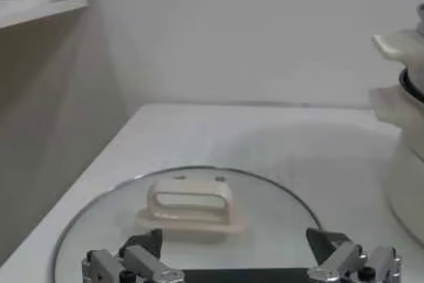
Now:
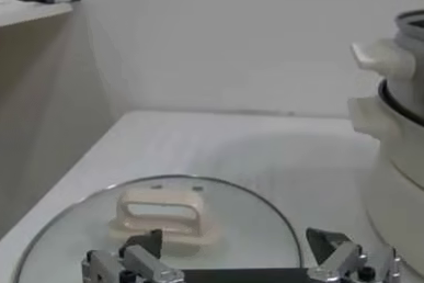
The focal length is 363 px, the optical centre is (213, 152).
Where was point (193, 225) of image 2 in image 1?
[222, 213]
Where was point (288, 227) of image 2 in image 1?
[311, 215]
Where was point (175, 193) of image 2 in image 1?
[201, 183]
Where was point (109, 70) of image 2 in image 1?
[124, 64]
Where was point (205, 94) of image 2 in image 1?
[220, 86]
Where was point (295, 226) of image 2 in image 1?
[317, 214]
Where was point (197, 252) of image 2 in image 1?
[225, 240]
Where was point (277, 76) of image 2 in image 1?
[292, 67]
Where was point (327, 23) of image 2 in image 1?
[341, 14]
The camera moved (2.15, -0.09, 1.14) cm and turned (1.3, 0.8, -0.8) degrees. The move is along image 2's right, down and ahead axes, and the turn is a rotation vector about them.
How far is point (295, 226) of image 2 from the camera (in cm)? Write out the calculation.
Match in image 1: (317, 214)
Lens distortion: small
Corrected for the turn = (317, 214) rotated by (-1.3, -0.8, 0.8) degrees = (311, 224)
Parallax in x = 311 - 295 = 16 px
Pixels from centre = 311 - 213 = 98 px
Depth = (focal length · move right - pixels from centre · move ahead) / parallax = (363 · 2.15 - 98 · 1.14) / 16 = (780.45 - 111.72) / 16 = 668.73 / 16 = 41.8 cm
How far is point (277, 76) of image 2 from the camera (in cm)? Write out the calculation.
Match in image 1: (292, 67)
Lens distortion: small
Corrected for the turn = (292, 67) rotated by (-1.3, -0.8, 0.8) degrees = (287, 77)
Parallax in x = 287 - 277 = 10 px
Pixels from centre = 287 - 213 = 74 px
Depth = (focal length · move right - pixels from centre · move ahead) / parallax = (363 · 2.15 - 74 · 1.14) / 10 = (780.45 - 84.36) / 10 = 696.09 / 10 = 69.6 cm
